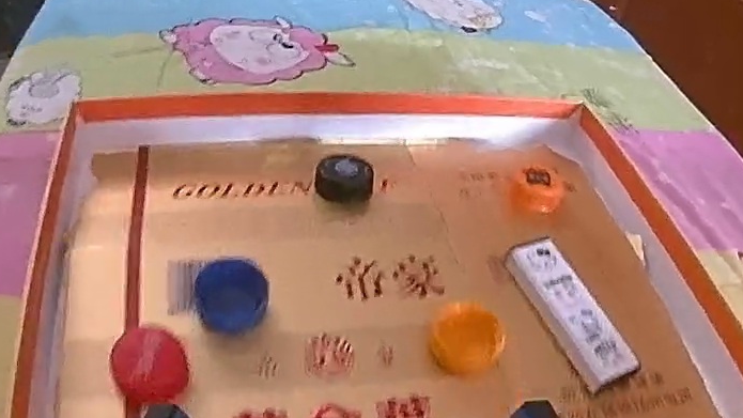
**Question:** Which one, the yellow cap at (465, 339) or the blue cap at (228, 287), is not the leftmost of the two?
[A] the yellow cap
[B] the blue cap
**Answer:** A

**Question:** If the blue cap at (228, 287) and the yellow cap at (465, 339) are sorted by x with reverse=False, which ends up last, the blue cap at (228, 287) or the yellow cap at (465, 339)?
[A] the yellow cap
[B] the blue cap
**Answer:** A

